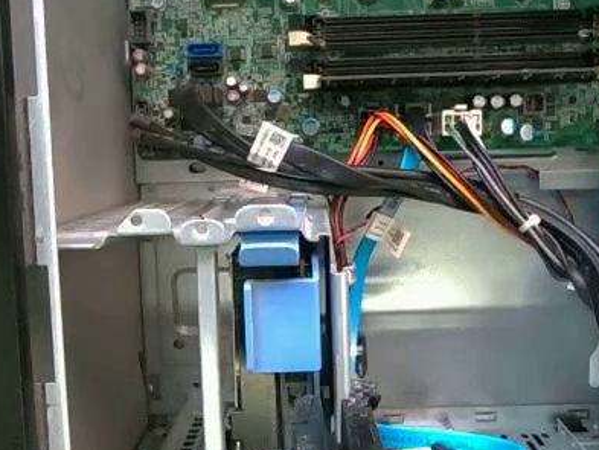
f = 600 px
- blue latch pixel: x=282, y=324
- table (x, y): not found
